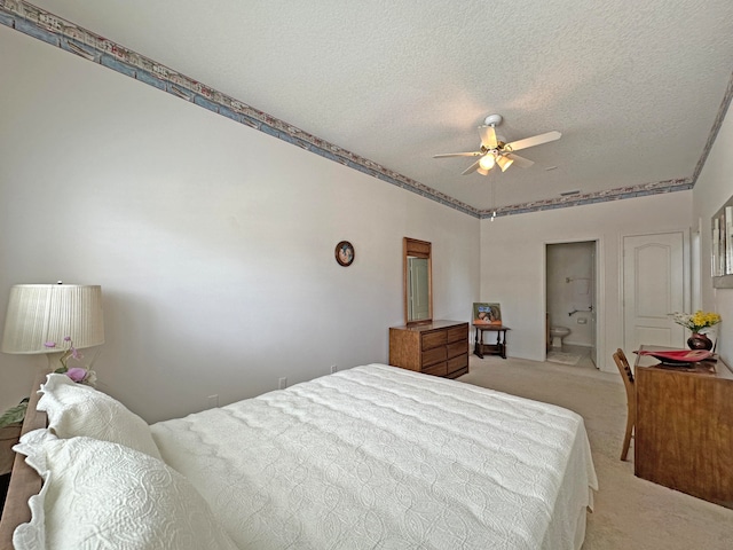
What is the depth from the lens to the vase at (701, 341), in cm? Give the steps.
Edges: (686, 341), (712, 342)
True span across the line of sight ≈ 21.1 cm
Span in the image = √((712 − 686)² + (342 − 341)²) = 26 px
Focal length ≈ 320 px
Depth = focal length × true span ÷ span in the image = 320 × 21.1 ÷ 26 = 259.7 cm
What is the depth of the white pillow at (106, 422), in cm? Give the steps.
Edges: (36, 405), (162, 458)
True span across the line of sight ≈ 44.3 cm
Span in the image = √((162 − 36)² + (458 − 405)²) = 137 px
Depth = focal length × true span ÷ span in the image = 320 × 44.3 ÷ 137 = 103.5 cm
